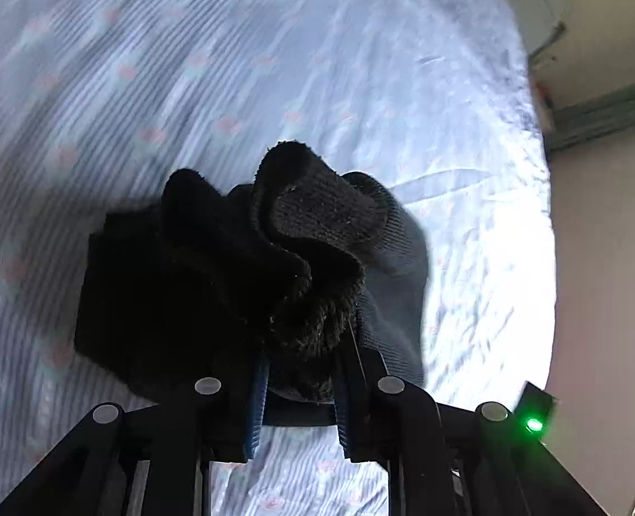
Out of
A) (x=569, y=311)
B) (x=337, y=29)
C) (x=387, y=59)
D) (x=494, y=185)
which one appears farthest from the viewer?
(x=569, y=311)

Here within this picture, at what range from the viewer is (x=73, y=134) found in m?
0.183

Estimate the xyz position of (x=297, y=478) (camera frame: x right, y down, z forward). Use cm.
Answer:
(-1.5, 19.8, 26.2)

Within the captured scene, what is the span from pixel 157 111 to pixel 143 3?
123 mm

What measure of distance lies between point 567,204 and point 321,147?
1.946 meters

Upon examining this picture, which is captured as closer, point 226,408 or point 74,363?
point 226,408

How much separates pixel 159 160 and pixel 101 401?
0.176 meters

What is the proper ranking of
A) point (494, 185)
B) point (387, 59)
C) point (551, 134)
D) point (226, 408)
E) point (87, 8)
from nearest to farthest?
point (226, 408) → point (87, 8) → point (387, 59) → point (494, 185) → point (551, 134)

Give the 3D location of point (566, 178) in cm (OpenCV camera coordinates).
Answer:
(151.2, -45.0, 162.5)

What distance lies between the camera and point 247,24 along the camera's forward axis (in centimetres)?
28.0

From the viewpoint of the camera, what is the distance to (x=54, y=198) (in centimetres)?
17.4

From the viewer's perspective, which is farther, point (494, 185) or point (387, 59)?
point (494, 185)

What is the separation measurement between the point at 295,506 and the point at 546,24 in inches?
76.74

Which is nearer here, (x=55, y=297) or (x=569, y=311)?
(x=55, y=297)

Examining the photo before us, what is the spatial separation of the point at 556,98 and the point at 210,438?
2541mm

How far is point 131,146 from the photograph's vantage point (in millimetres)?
210

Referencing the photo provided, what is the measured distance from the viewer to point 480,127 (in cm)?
57.5

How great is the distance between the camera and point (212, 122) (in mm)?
251

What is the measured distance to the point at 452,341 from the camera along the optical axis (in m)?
0.400

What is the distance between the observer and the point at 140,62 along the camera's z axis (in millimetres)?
215

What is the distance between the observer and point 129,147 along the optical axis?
21.0 centimetres

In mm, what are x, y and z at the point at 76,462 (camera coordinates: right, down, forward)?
(-48, 43, 47)

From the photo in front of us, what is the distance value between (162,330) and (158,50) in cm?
22.3
